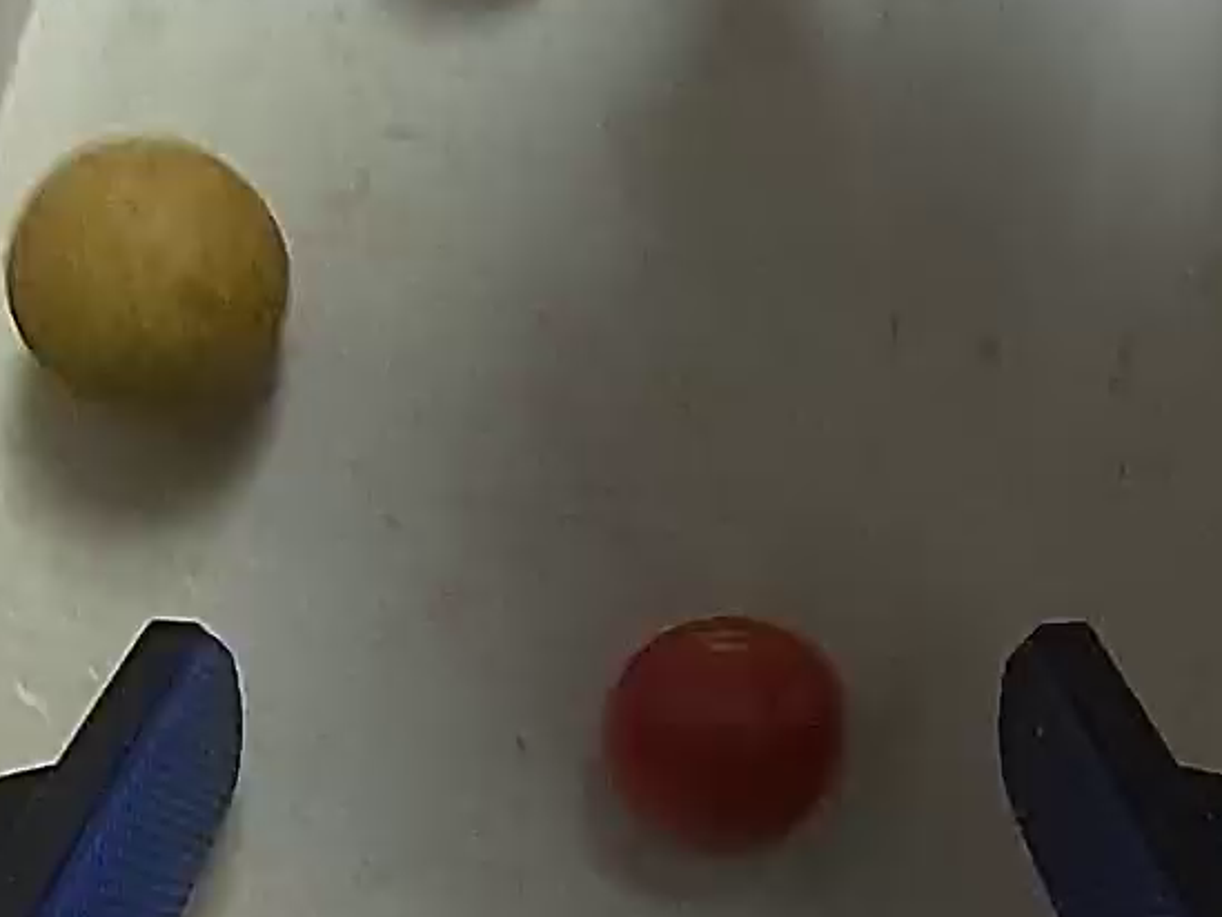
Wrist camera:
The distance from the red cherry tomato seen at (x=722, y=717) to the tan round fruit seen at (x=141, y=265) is 65mm.
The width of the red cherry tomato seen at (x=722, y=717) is 22mm.
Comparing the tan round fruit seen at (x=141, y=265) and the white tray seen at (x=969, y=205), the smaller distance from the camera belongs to the tan round fruit.
